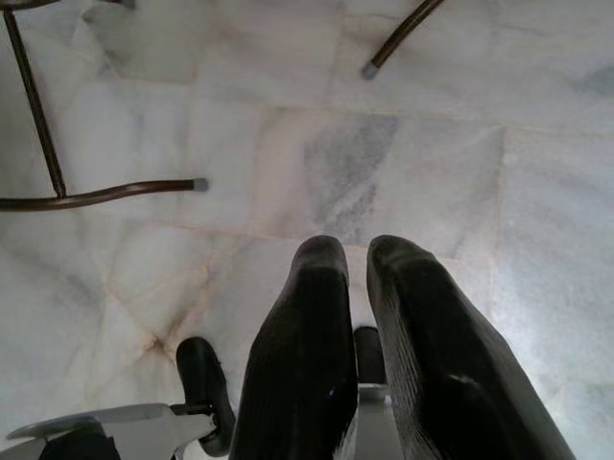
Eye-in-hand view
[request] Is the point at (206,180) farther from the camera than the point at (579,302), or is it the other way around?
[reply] The point at (206,180) is more distant.
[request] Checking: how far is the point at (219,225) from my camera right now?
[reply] Roughly 0.718 meters from the viewpoint.
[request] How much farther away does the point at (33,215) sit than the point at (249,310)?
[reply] Looks like 0.122 meters.
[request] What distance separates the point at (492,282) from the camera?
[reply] The point at (492,282) sits about 0.628 meters away.
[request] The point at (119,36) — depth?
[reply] 0.866 meters or so.
